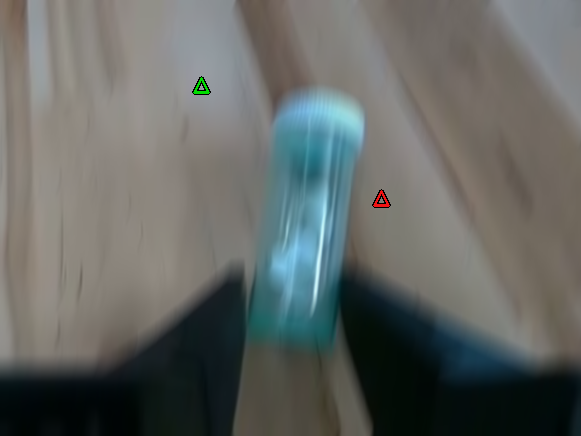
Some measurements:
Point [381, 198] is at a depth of 12 cm.
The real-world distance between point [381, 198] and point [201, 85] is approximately 8 cm.
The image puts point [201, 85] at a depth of 14 cm.
